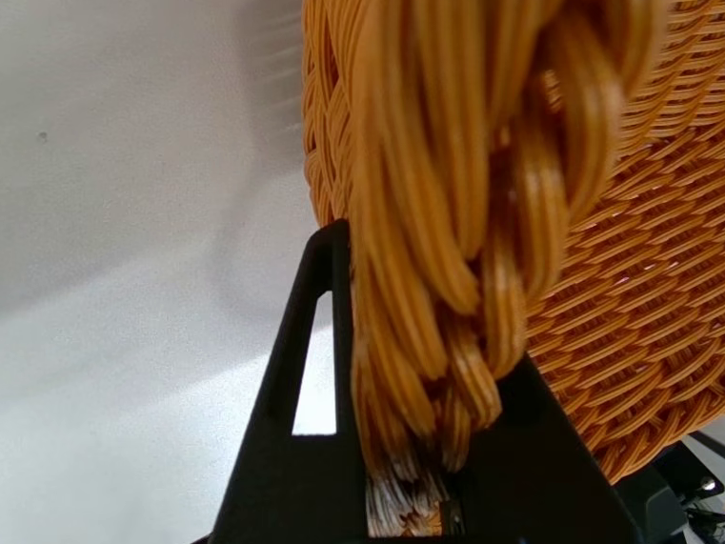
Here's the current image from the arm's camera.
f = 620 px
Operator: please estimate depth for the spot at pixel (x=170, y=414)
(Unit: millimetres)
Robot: That's 230 millimetres.
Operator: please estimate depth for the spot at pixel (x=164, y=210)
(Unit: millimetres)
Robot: That's 164 millimetres.
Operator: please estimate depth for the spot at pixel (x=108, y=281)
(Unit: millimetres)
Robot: That's 171 millimetres.
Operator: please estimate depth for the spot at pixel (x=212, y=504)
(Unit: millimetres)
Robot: That's 300 millimetres.
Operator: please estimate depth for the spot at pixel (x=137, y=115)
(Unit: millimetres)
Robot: That's 142 millimetres.
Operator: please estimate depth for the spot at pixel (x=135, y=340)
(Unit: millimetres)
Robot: That's 193 millimetres.
